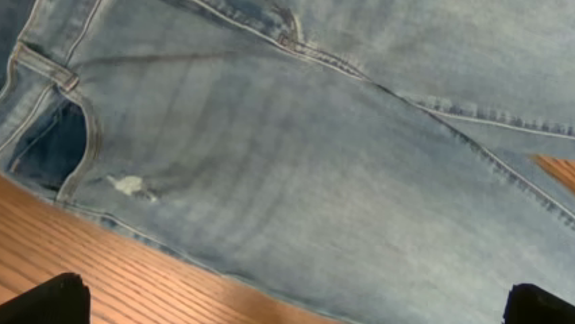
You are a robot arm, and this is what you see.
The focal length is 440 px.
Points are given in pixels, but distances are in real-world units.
Question: Let me check the distance from pixel (x=153, y=50) to pixel (x=92, y=20). Round it.
Answer: 2 in.

Question: Distance of pixel (x=119, y=2) from camera < 22 in?
Answer: Yes.

Question: Work out whether pixel (x=257, y=312) or pixel (x=92, y=20) is the more distant one.
Answer: Pixel (x=257, y=312).

Question: If I'm looking through this camera, how far away is pixel (x=509, y=189)? Round it.
Answer: 15 in.

Question: Please tell me the depth of pixel (x=412, y=141) as seen from the camera. Round it.
Answer: 15 in.

